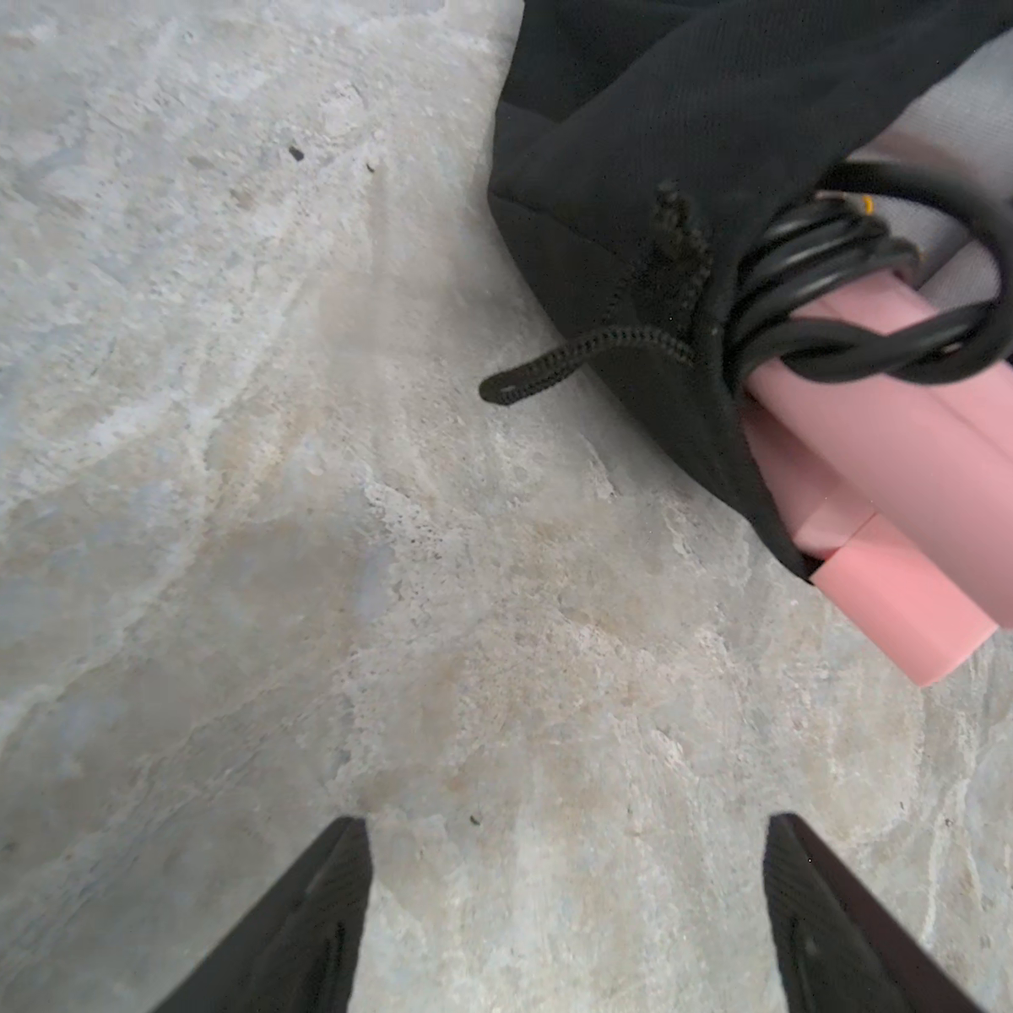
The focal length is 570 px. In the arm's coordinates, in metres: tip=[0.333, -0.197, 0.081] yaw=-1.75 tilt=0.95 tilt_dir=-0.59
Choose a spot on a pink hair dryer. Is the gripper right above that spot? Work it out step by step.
Pink hair dryer: pixel (999, 492)
Spot straight below the gripper: (444, 807)
Offset right in the image ≈ 0.063 m
Offset up in the image ≈ 0.053 m
Image right, in the arm's axes = (cos(yaw), sin(yaw)) = (cos(-1.75), sin(-1.75)) = (-0.178, -0.984)
Image up, in the arm's axes = (-sin(yaw), cos(yaw)) = (0.984, -0.178)
Move = offset right × image right + offset up × image up = 0.063 × (-0.178, -0.984) + 0.053 × (0.984, -0.178) = (0.041, -0.071) m
New position = tip + move = (0.333, -0.197) + (0.041, -0.071) = (0.374, -0.268) m
Distance to move = √(0.041² + (-0.071)²) = 0.082 m
Lined up (within 0.02 m)? 0.082 ≥ 0.02, so no
